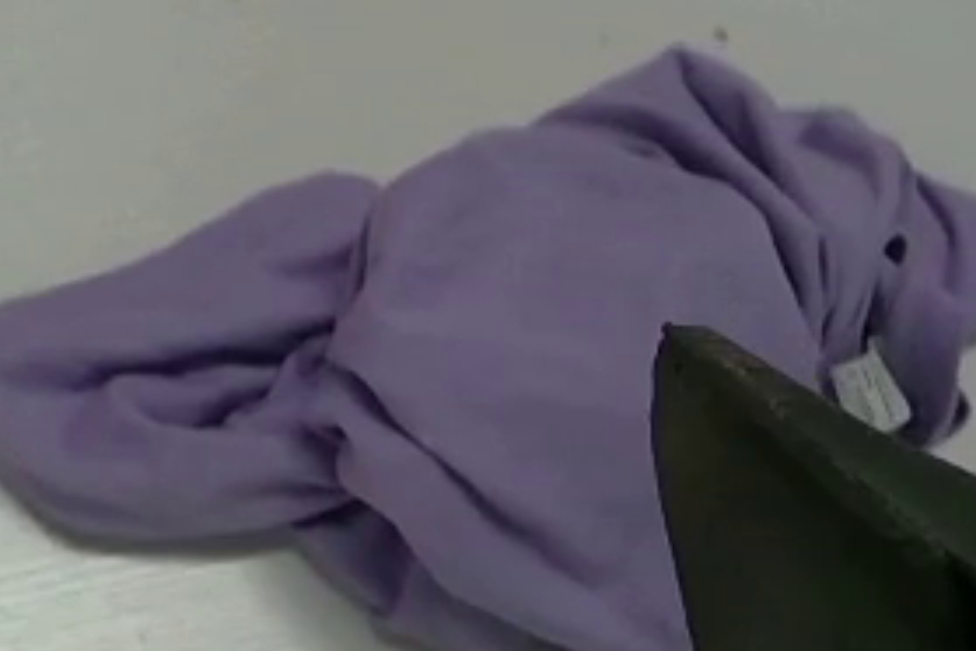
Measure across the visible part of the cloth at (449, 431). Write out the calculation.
True span: about 16.1 cm
Opposite edges: (386, 627), (552, 111)
Span in pixels = sqrt((552 - 386)^2 + (627 - 111)^2) = 542 px
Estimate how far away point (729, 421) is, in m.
0.121
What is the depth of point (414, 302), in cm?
36.8
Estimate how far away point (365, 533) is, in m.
0.406
